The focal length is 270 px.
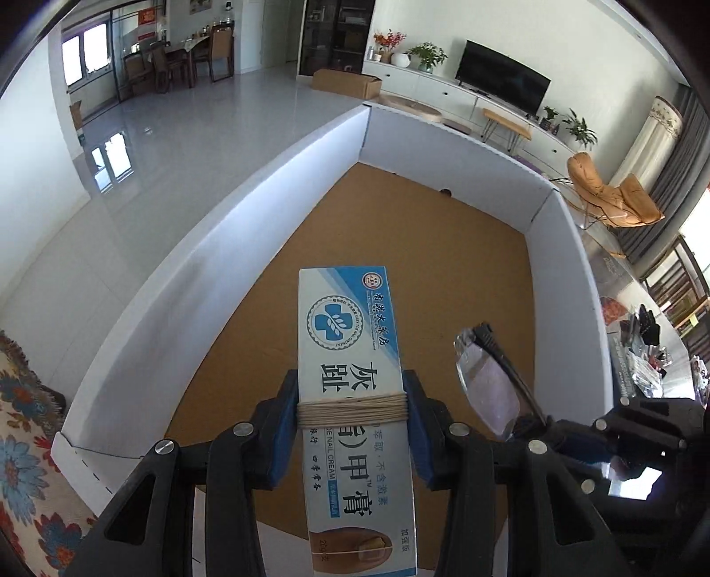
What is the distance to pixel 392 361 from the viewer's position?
4.32 inches

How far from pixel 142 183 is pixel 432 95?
2.742 meters

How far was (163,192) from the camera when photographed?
1201 mm

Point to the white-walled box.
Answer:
(249, 249)

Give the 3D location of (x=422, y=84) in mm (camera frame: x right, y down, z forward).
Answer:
(754, -2332, 2078)

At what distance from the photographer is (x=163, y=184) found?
4.062 ft

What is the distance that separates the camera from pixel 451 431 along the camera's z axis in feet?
0.247

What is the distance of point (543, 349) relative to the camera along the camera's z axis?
0.234m

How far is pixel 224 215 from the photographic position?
6.71 inches

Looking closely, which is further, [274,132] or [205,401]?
[274,132]

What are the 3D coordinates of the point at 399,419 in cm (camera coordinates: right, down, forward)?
(1.9, 4.2, 9.8)

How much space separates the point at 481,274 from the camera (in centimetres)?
28.2

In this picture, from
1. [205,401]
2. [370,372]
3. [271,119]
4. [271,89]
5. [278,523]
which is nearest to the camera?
[370,372]

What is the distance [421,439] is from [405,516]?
37mm

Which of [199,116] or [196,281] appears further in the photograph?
[199,116]

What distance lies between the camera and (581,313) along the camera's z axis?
19.1 cm

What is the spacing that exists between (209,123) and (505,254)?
2.467 metres

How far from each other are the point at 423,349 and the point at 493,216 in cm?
27.2
